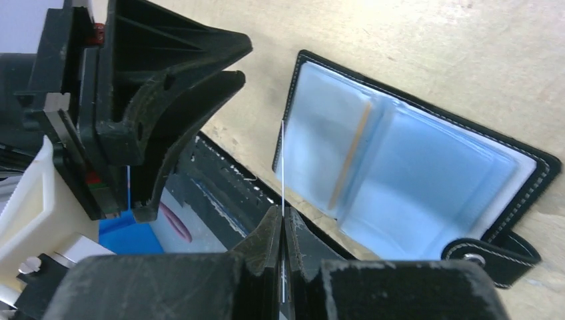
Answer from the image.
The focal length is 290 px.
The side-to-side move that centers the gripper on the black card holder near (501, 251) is ten centimetres to the right.
